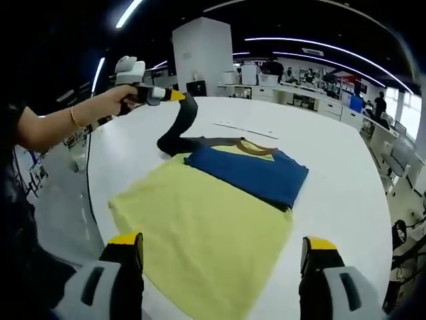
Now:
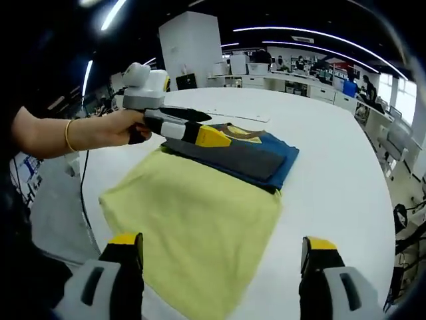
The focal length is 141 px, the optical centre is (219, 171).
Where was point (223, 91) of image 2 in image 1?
[234, 102]
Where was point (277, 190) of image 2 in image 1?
[289, 208]
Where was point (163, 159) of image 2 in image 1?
[176, 168]
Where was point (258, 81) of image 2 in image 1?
[267, 92]
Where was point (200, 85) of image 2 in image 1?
[210, 92]
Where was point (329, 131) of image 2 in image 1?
[336, 150]
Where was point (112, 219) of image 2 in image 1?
[122, 224]
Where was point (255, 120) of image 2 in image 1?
[267, 136]
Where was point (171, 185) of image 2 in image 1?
[185, 196]
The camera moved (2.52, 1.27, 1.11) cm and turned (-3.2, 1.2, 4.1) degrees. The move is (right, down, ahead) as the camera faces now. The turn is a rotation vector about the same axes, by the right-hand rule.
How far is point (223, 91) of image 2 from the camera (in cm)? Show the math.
Match in image 1: (234, 102)
Lens distortion: too large to triangulate
Estimated depth ≈ 90.0 cm
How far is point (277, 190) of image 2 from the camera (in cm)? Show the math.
Match in image 1: (289, 208)
Lens distortion: too large to triangulate
Estimated depth ≈ 22.7 cm
